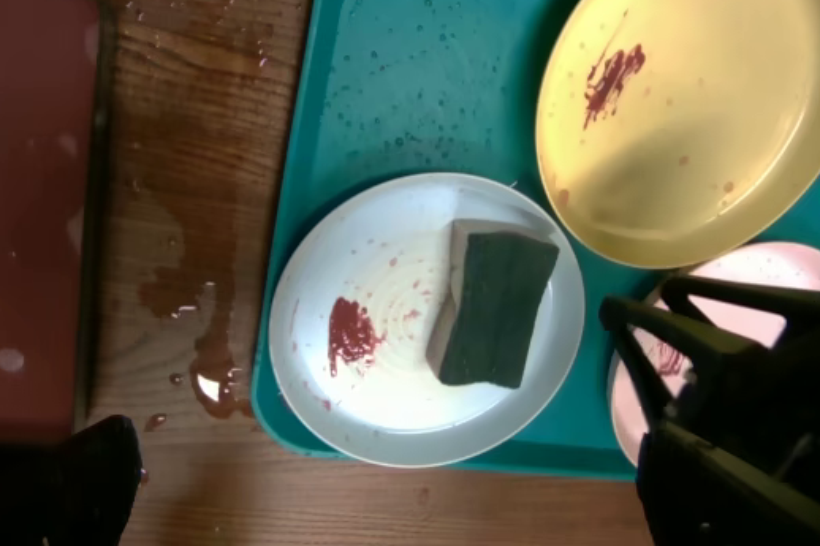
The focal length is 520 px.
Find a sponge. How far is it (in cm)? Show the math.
Position in the image: (502, 258)
Edge pixels: (476, 382), (508, 226)
Apparent span = sqrt((508 - 476)^2 + (382 - 226)^2) = 159 px
Physical span: about 9.2 cm
Distance = focal length * physical span / apparent span = 520 * 9.2 / 159 = 30.1 cm
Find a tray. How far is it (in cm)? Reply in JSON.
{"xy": [428, 46], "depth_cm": 26.8}
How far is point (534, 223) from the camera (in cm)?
29.5
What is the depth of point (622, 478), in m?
0.373
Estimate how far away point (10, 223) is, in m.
0.260
